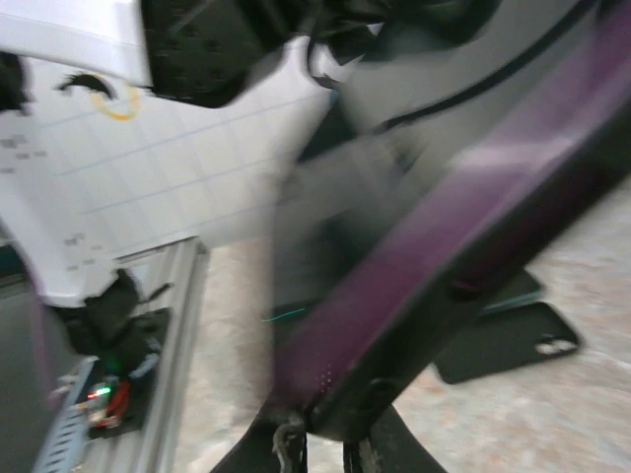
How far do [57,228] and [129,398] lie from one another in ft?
0.739

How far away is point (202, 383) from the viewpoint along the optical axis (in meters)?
0.467

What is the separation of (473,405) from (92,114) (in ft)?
2.275

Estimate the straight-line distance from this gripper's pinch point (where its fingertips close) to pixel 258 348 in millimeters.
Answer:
422

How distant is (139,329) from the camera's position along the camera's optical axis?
19.58 inches

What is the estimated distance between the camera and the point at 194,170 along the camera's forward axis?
0.711m

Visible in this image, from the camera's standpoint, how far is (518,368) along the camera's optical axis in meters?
0.389

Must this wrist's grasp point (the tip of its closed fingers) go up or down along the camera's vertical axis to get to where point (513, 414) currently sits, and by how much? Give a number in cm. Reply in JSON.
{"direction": "down", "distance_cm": 12.9}

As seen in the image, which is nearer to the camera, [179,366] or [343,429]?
[343,429]

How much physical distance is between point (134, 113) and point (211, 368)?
1.449 ft

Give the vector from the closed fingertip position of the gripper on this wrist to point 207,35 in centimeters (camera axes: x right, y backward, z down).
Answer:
(-5.9, -9.9, -13.7)

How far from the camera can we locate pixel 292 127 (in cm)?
69.7

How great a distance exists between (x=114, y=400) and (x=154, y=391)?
0.044 metres

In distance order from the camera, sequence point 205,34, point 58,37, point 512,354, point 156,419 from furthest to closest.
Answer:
point 156,419 → point 512,354 → point 58,37 → point 205,34

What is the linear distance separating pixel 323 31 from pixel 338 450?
351mm

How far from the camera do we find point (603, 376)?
36.2 cm

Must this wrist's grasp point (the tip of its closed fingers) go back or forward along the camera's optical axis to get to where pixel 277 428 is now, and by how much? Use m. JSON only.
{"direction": "back", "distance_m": 0.033}

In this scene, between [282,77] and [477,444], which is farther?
[282,77]

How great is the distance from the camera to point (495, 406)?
0.363 metres

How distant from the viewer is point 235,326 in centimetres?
53.9

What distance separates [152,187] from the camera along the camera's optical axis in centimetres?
71.5

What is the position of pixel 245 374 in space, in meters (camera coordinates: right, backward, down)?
(-0.088, -0.463, 0.166)

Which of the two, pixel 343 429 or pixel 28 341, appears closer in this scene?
pixel 343 429

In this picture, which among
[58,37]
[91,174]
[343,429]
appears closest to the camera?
[343,429]

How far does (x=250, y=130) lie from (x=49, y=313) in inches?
16.81

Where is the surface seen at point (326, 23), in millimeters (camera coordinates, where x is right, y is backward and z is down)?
(4, -181, -101)

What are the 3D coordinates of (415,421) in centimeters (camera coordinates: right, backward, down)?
(9.3, -36.9, 17.8)
